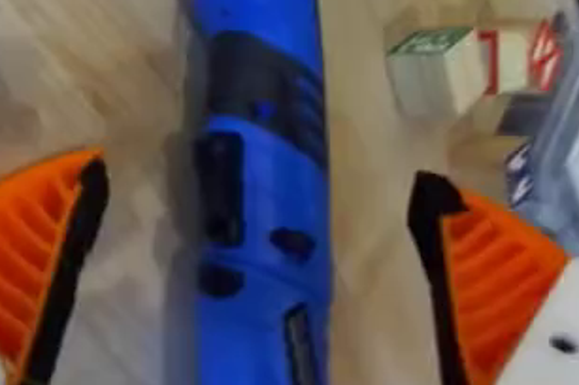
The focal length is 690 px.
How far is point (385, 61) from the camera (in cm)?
30.4
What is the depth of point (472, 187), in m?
0.34
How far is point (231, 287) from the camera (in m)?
0.21
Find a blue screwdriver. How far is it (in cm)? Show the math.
Pixel: (251, 140)
Edge pixels: (198, 225), (328, 224)
Apparent span = √((328 - 198)² + (225 - 224)²) = 130 px
Real span ≈ 4.2 cm
Distance = focal length × real span / apparent span = 690 × 4.2 / 130 = 22.3 cm
